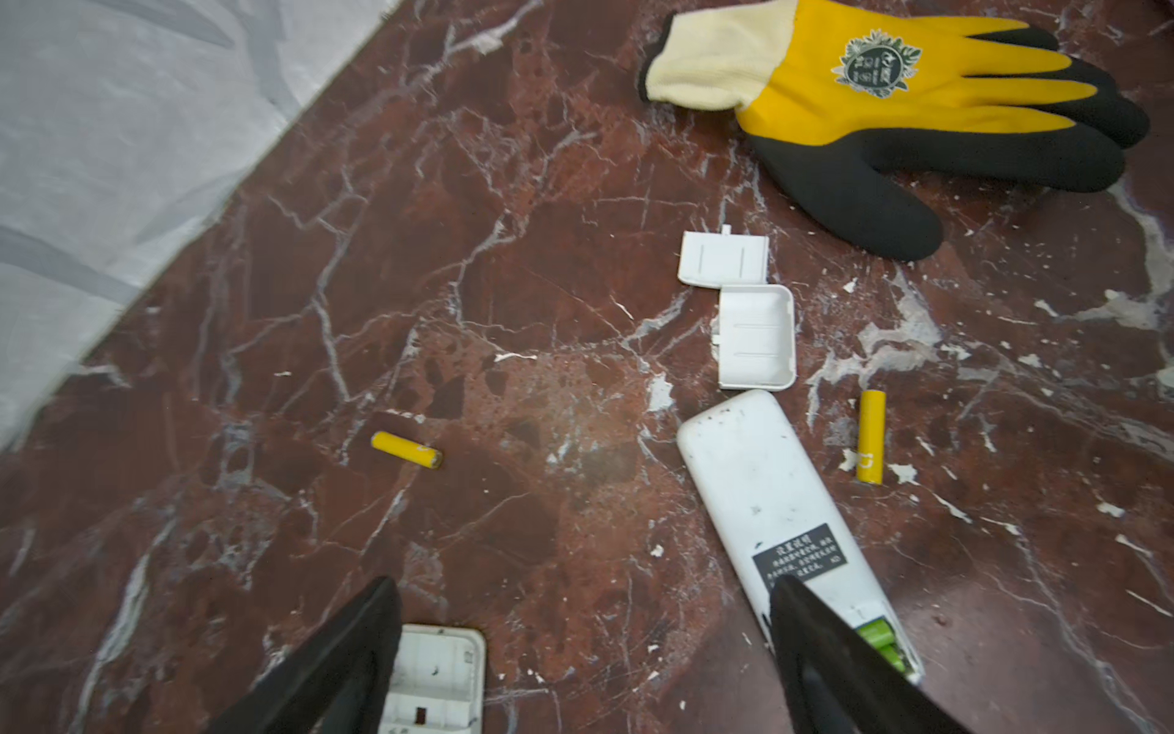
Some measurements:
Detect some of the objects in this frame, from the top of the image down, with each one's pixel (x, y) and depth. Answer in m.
1. yellow black glove: [830, 96], 0.223 m
2. yellow battery: [871, 437], 0.202 m
3. yellow battery: [426, 457], 0.243 m
4. white remote control: [771, 512], 0.194 m

